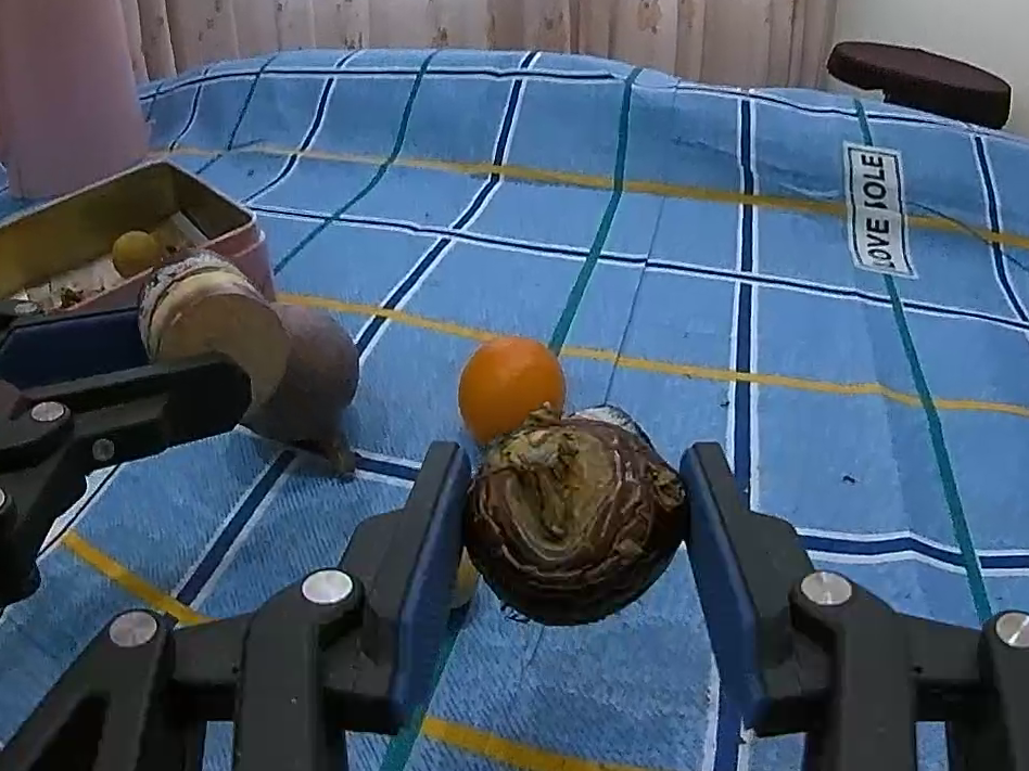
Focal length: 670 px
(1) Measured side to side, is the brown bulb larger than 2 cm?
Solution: Yes.
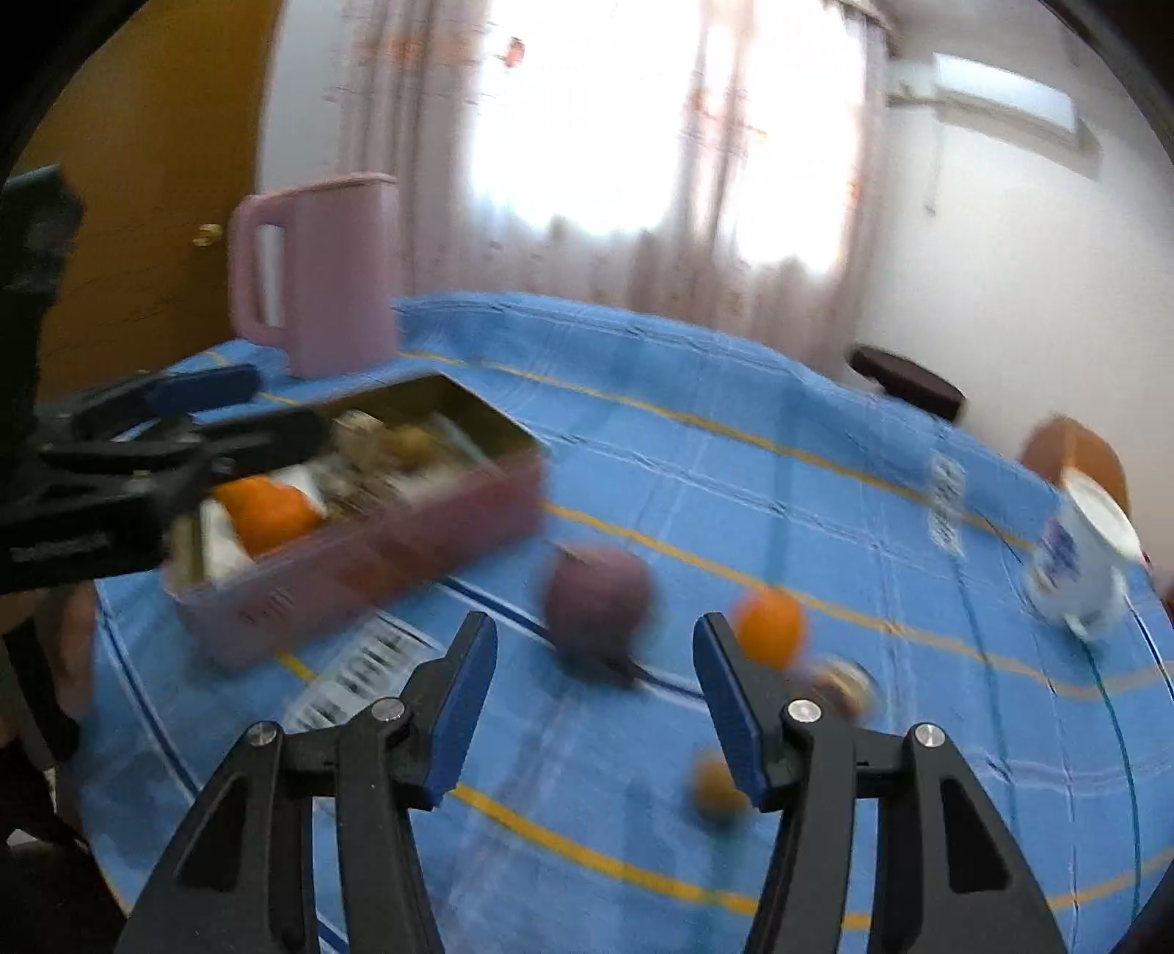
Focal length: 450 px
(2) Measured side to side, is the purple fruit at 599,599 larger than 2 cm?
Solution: Yes.
